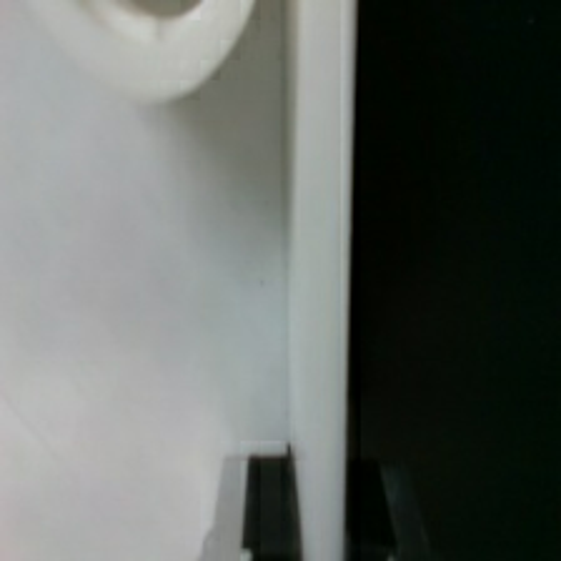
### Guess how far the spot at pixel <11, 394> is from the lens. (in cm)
10.2

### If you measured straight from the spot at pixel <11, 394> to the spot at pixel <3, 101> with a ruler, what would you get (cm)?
4.2

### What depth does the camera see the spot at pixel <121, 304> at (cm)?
10.0

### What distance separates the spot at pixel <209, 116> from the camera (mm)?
93

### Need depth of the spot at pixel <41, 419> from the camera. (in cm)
10.3

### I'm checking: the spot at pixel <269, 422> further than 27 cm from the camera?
no

